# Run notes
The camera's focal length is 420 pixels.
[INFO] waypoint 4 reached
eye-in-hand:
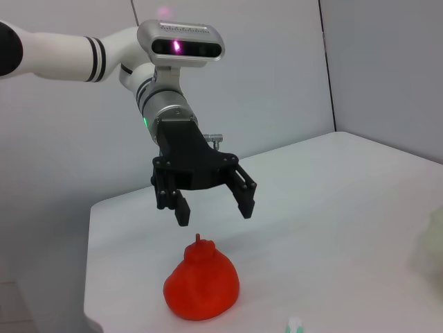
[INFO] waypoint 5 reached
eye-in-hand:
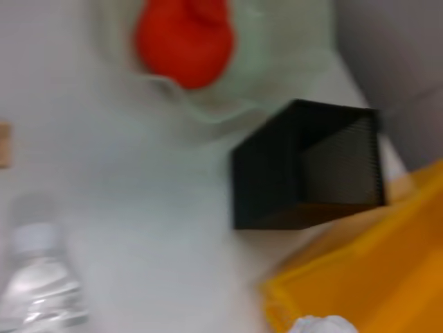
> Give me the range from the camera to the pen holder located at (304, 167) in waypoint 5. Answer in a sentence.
Along the camera's viewing axis, the pen holder located at (304, 167) in waypoint 5 is 39.0 cm out.
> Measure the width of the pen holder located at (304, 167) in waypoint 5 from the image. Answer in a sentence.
Edge to edge, the pen holder located at (304, 167) in waypoint 5 spans 12.3 cm.
